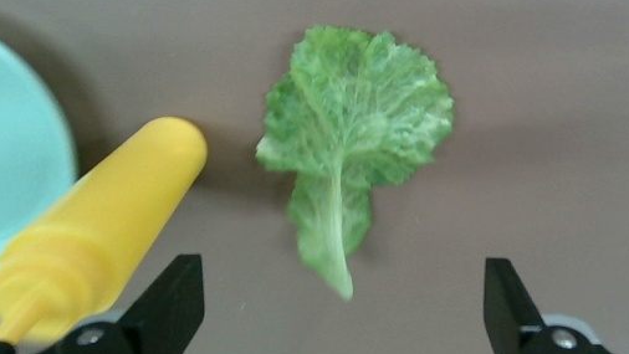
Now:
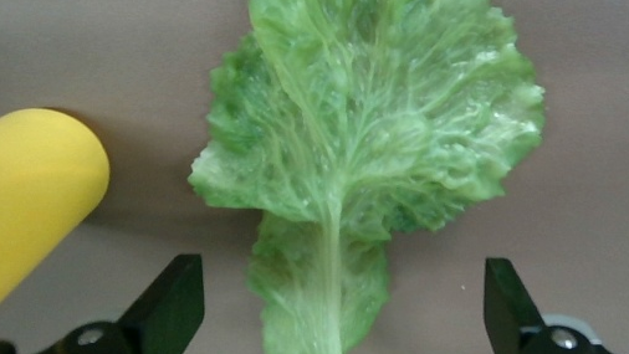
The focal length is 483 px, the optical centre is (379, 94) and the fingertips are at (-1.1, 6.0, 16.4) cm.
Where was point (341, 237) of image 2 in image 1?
[341, 186]
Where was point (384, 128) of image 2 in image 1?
[364, 124]
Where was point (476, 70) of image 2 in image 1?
[415, 90]
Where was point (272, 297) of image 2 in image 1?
[303, 221]
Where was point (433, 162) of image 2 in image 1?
[391, 142]
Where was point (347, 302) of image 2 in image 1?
[346, 225]
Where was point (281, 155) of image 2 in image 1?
[307, 140]
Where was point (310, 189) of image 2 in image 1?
[323, 158]
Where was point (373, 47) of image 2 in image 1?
[357, 79]
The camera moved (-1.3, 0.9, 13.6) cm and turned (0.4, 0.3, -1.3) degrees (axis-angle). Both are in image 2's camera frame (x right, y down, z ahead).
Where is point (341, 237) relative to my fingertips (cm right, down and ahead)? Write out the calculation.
Match in image 1: (341, 186)
Lens distortion: small
Without the rotation = (341, 186) rotated by (-0.4, -0.3, 1.3) degrees = (336, 189)
Parallax in y = 189 - 237 = -48 px
Pixels from centre = 189 - 94 = 95 px
Depth = (focal length * move down - pixels from centre * move ahead) / parallax = (483 * 0.9 - 95 * 13.6) / (-48) = (434.7 - 1292) / (-48) = -857.3 / (-48) = 17.9 cm
Right of the camera = (x - centre x) * depth / focal length = (341 - 379) * 17.9 / 483 = -1.4 cm
Down from the camera = (y - centre y) * depth / focal length = (237 - 94) * 17.9 / 483 = 5.3 cm
From the fingertips = (right, down, depth) - fingertips = (-1.4, 5.3, 17.9) - (-1.1, 6.0, 16.4) = (-0.3, -0.7, 1.5) cm
If I closed now, would that point be between the fingertips? maybe
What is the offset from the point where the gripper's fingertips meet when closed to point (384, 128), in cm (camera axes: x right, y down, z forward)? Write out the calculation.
Match in image 1: (364, 124)
Lens distortion: small
Without the rotation = (364, 124) rotated by (-0.4, -0.3, 1.3) degrees = (361, 127)
Parallax in x = 361 - 384 = -23 px
Pixels from centre = 361 - 379 = -18 px
Depth = (focal length * move right - pixels from centre * move ahead) / parallax = (483 * (-1.3) - (-18) * 13.6) / (-23) = (-627.9 - (-244.8)) / (-23) = -383.1 / (-23) = 16.7 cm
Right of the camera = (x - centre x) * depth / focal length = (384 - 379) * 16.7 / 483 = 0.2 cm
Down from the camera = (y - centre y) * depth / focal length = (128 - 94) * 16.7 / 483 = 1.2 cm
From the fingertips = (right, down, depth) - fingertips = (0.2, 1.2, 16.7) - (-1.1, 6.0, 16.4) = (1.3, -4.8, 0.3) cm
If I closed now, would that point be between the fingertips? no
